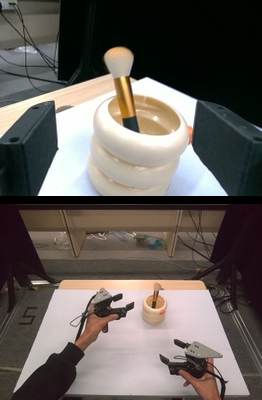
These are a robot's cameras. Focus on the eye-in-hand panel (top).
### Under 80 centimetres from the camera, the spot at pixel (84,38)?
no

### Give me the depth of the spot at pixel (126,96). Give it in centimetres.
~24.9 centimetres

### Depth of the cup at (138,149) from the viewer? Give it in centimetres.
~20.1 centimetres

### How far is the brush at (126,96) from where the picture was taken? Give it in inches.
~9.8 inches

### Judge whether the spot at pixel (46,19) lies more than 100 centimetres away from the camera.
yes

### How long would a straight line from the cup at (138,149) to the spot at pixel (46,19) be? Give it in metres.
~1.732 metres

